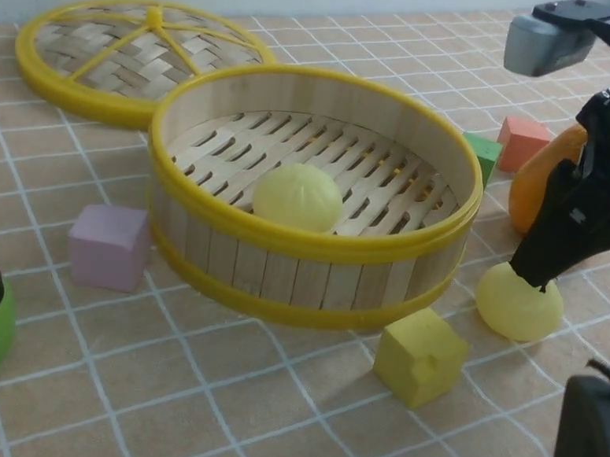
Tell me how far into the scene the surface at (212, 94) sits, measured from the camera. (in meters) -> 0.520
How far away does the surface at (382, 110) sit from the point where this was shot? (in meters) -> 0.555
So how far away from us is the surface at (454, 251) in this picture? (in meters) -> 0.441
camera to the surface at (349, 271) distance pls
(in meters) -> 0.397
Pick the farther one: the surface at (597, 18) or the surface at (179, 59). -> surface at (179, 59)
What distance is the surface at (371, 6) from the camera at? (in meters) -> 0.899
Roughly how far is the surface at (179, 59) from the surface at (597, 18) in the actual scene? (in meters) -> 0.367
